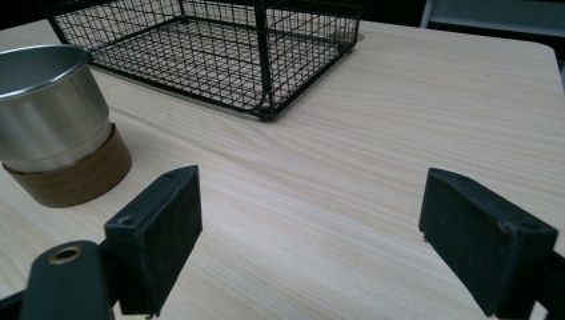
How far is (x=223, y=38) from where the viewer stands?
43.4cm

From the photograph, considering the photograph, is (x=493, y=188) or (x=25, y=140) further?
(x=493, y=188)

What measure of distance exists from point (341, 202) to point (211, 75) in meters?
0.232

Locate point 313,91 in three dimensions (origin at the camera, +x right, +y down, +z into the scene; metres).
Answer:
(0.033, -0.071, 0.302)

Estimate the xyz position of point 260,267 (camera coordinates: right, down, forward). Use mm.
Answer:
(-12, 59, 158)

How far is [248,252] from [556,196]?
199 millimetres

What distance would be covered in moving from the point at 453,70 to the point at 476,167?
0.551 feet

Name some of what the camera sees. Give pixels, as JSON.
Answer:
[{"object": "brown band", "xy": [71, 176]}]

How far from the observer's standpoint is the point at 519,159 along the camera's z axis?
0.213 meters

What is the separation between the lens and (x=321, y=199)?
0.632 feet

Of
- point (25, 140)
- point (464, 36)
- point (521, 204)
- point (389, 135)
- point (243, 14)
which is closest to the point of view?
point (25, 140)

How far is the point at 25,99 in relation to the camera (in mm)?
146

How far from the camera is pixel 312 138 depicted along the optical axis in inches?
9.56

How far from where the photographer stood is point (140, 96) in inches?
12.21

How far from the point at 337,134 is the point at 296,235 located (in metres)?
0.106

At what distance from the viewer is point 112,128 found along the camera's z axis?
8.16 inches

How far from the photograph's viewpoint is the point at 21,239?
0.582ft

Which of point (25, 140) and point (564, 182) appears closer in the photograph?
point (25, 140)
